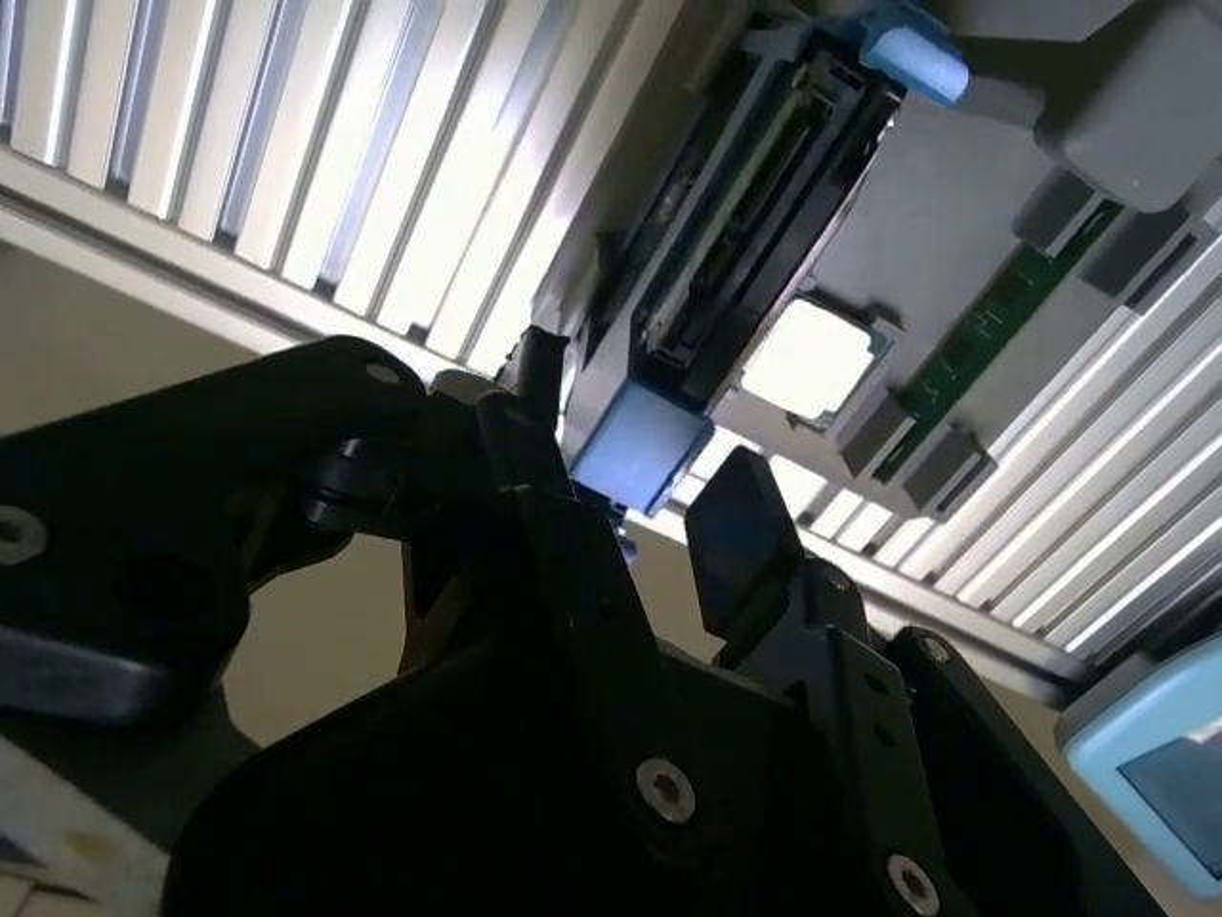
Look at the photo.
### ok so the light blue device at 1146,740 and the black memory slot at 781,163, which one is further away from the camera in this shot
The light blue device.

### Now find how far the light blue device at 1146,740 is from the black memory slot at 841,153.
16.0 inches.

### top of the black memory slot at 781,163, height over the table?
6.0 inches.

